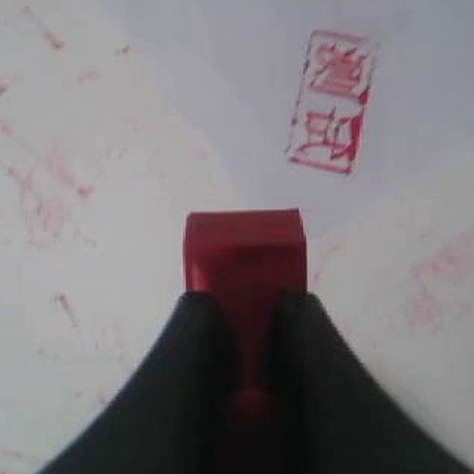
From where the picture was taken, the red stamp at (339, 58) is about 8 in away.
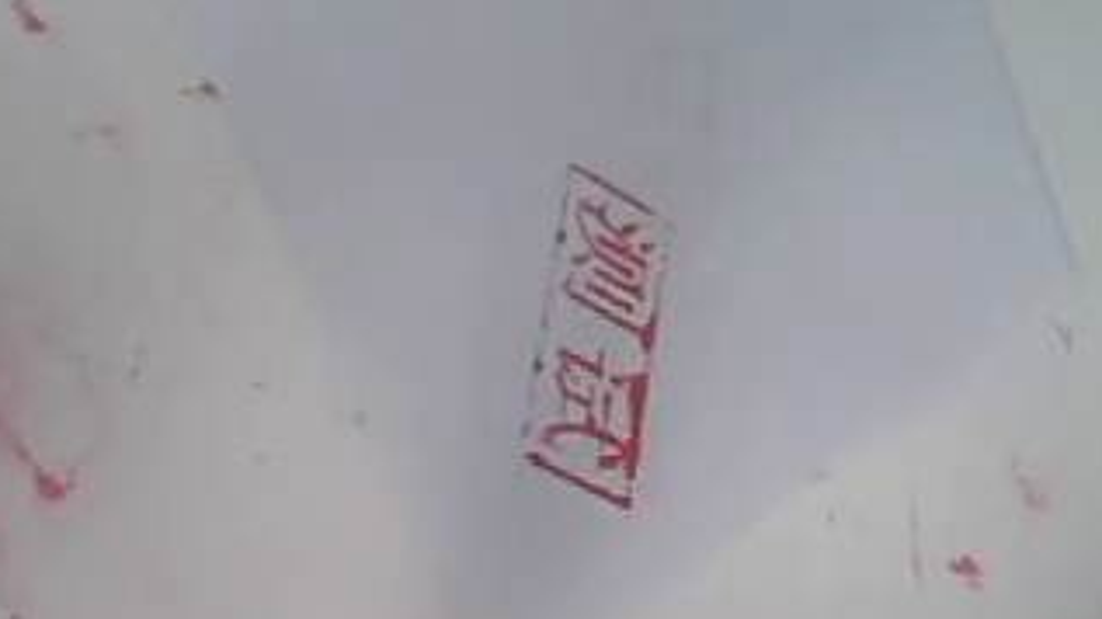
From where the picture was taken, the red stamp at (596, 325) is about 8 in away.
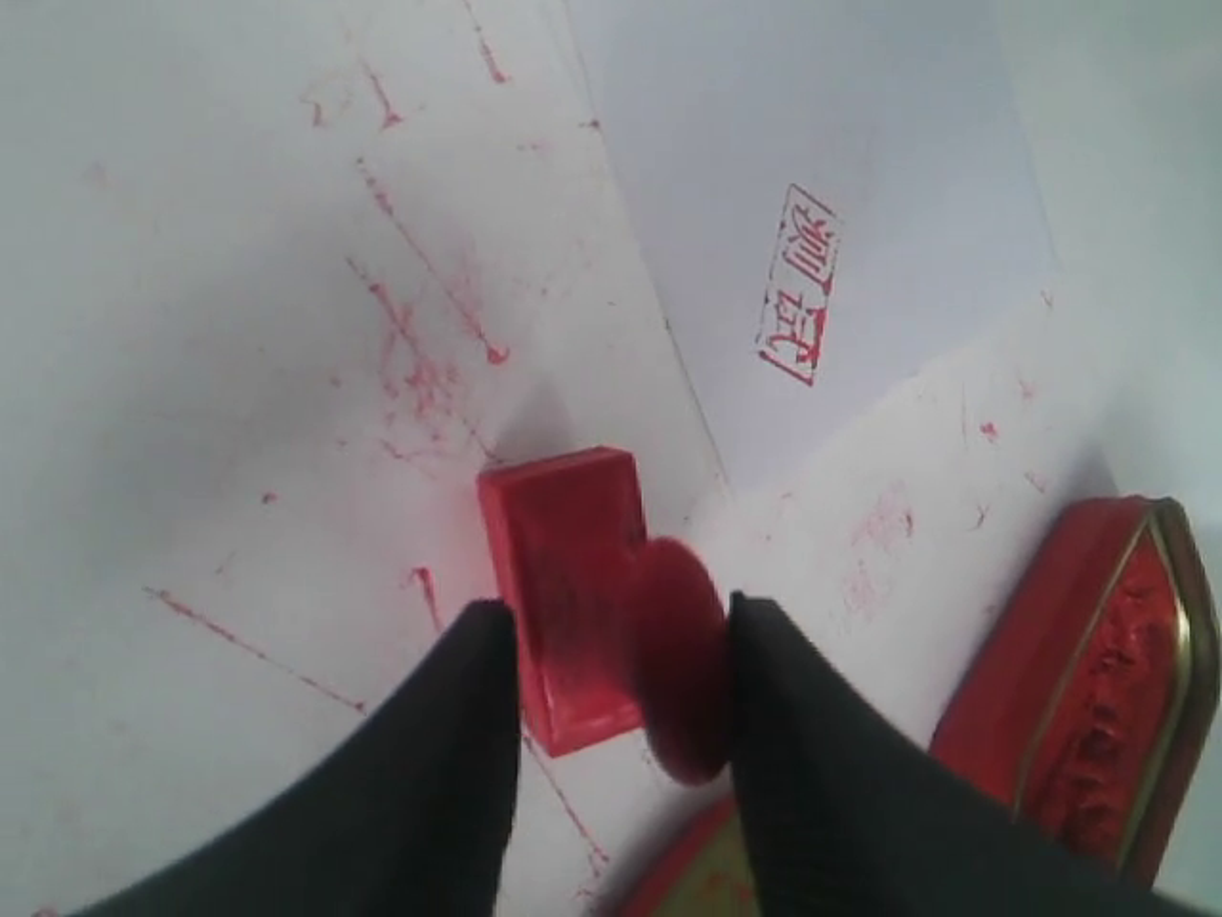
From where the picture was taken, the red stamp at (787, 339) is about 8 in away.
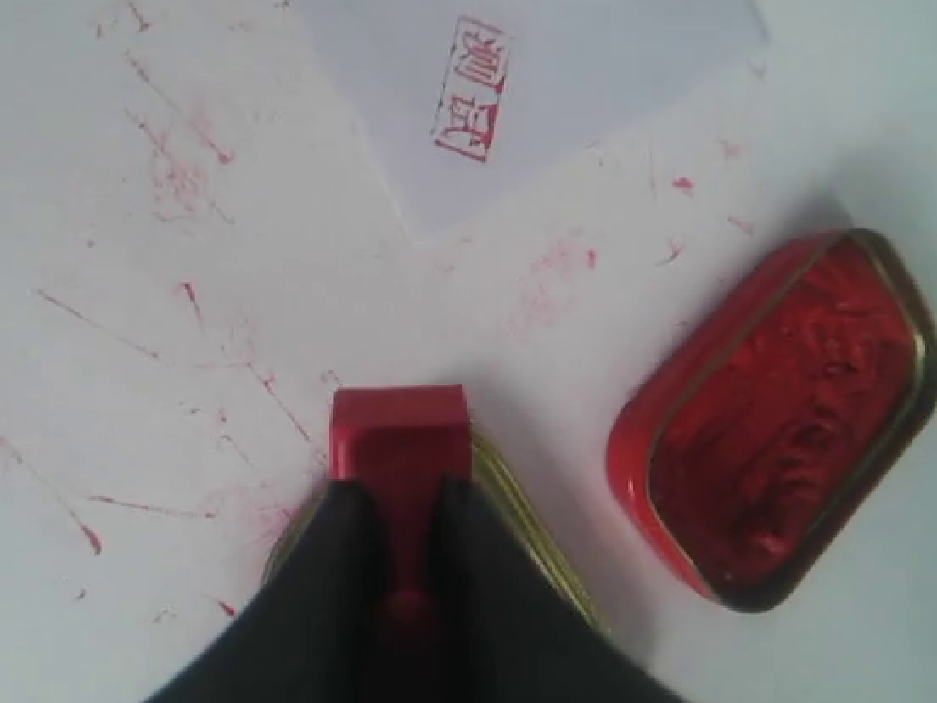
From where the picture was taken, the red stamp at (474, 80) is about 10 in away.
